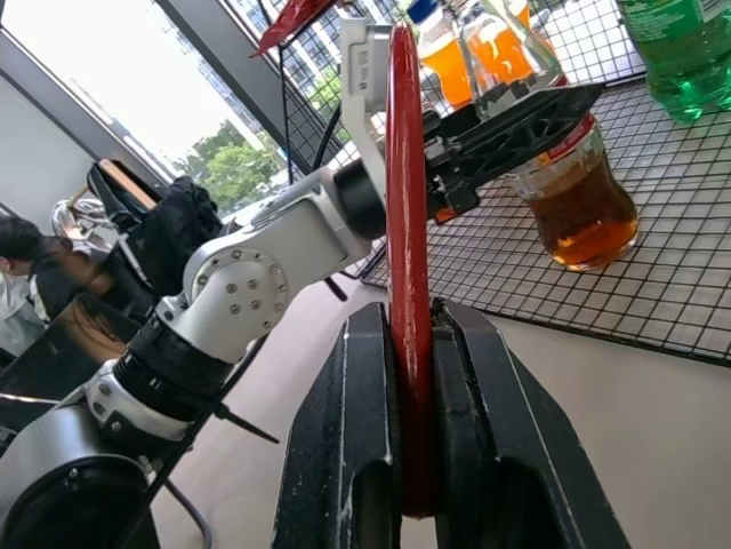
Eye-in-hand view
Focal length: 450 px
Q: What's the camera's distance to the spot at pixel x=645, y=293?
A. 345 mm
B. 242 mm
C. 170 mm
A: B
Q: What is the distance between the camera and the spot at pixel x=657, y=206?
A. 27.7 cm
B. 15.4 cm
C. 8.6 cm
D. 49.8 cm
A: A
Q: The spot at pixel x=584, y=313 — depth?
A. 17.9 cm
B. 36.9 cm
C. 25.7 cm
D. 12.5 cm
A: C
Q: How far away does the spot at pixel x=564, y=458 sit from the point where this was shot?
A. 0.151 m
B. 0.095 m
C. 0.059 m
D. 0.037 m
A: C
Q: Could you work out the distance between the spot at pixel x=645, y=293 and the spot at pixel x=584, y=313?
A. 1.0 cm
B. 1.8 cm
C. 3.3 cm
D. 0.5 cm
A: C
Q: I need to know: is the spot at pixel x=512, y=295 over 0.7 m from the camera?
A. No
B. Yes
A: A
